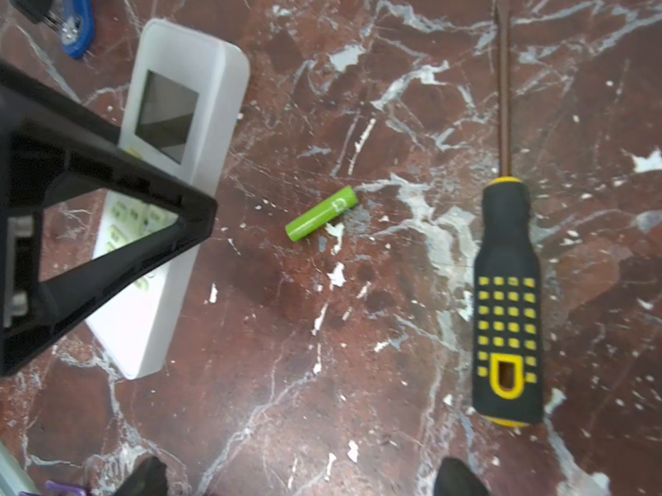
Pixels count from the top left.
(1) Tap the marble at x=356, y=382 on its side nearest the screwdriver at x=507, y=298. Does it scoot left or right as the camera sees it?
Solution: left
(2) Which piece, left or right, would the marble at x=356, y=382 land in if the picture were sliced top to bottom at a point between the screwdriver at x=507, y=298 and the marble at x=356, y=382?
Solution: left
